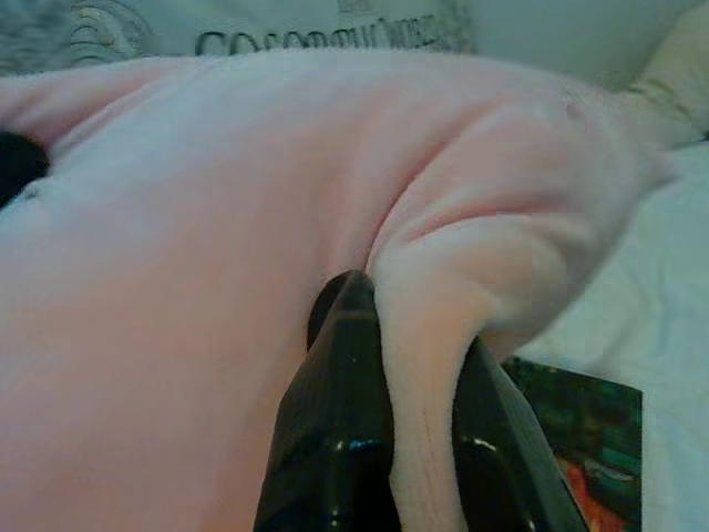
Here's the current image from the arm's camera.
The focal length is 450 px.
Operator: Depth estimate for the point at x=468, y=163, please. Measure in centimeters. Answer in a sentence.
Robot: The camera sees the point at x=468, y=163 at a depth of 10.9 cm.
Operator: What's the depth of the point at x=444, y=31 in this frame? Measure in centimeters. Answer in a sentence.
Robot: The z-distance from the camera to the point at x=444, y=31 is 95.7 cm.
Operator: What's the distance to the point at x=591, y=259 from the camera position? Measure in centimeters. Answer in a sentence.
Robot: The distance between the lens and the point at x=591, y=259 is 10.8 cm.
Operator: What's the distance to the point at x=254, y=339 from the camera position? Measure in centimeters. Answer in a sentence.
Robot: From where the picture was taken, the point at x=254, y=339 is about 9.4 cm away.
Operator: Can you tell how far the point at x=347, y=196 is from the camera? Measure in centimeters. Answer in a sentence.
Robot: From the look of it, the point at x=347, y=196 is 11.7 cm from the camera.
